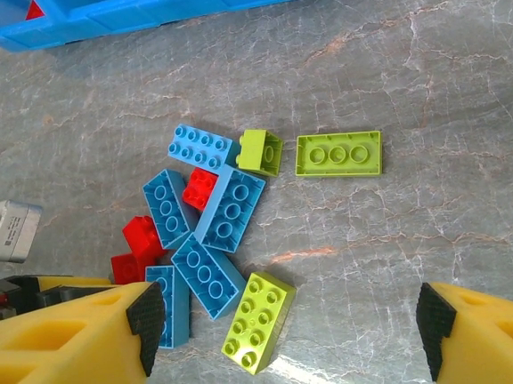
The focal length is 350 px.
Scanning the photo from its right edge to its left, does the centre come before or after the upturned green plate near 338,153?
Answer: after
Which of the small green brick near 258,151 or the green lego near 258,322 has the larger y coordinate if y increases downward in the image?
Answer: the green lego
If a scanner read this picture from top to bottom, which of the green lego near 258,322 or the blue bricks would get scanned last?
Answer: the green lego
